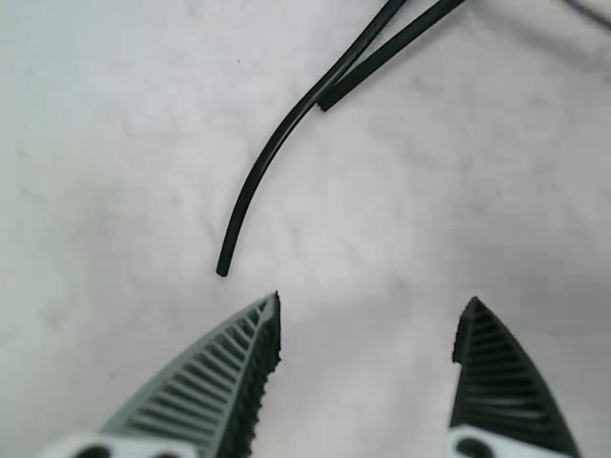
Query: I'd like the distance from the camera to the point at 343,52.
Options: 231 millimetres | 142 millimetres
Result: 142 millimetres
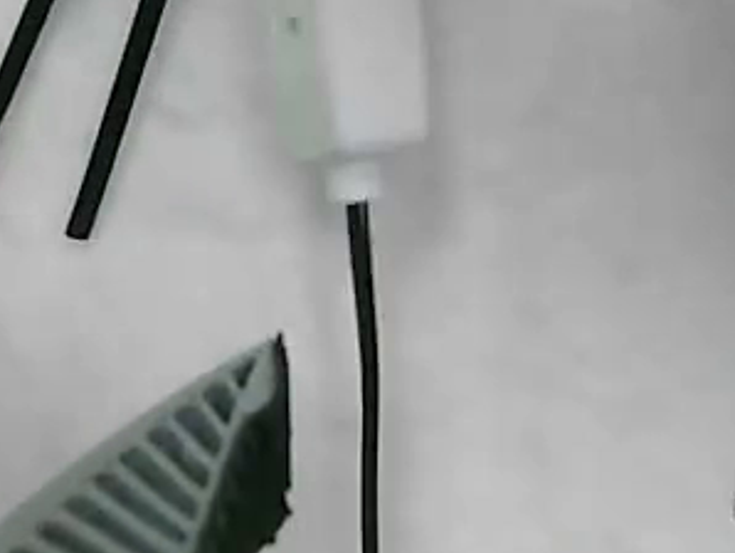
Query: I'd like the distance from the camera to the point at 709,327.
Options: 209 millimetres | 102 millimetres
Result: 209 millimetres
